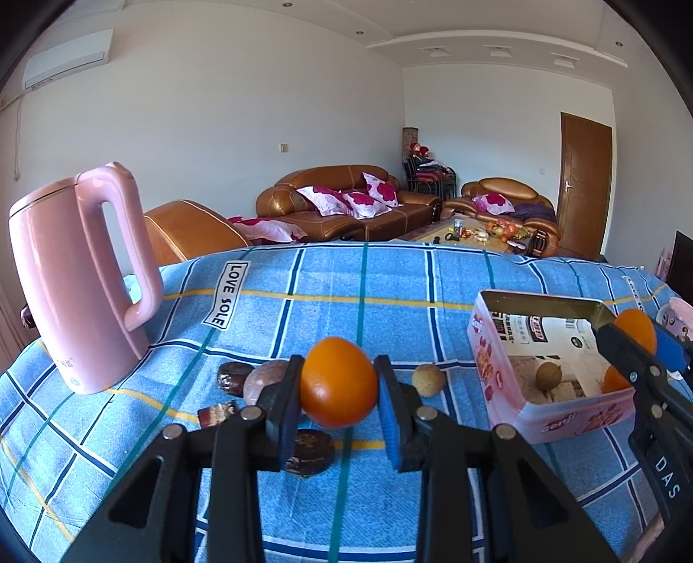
| farther one between the point at (x=522, y=410) and the point at (x=195, y=309) | point at (x=195, y=309) |
| the point at (x=289, y=278) compared to the point at (x=356, y=165), nearer | point at (x=289, y=278) |
| camera-to-point at (x=325, y=197) distance (centimetres) | 213.7 |
| camera range to the point at (x=154, y=301) (centimetres) | 21.4 |
| the point at (x=289, y=278) → the point at (x=321, y=396) length (centimetres) | 22.2 |
| the point at (x=321, y=396) observed depth (centimetres) | 9.1 |
| spatial distance the point at (x=356, y=165) to the point at (x=325, y=197) (centimetres) | 113.8 |
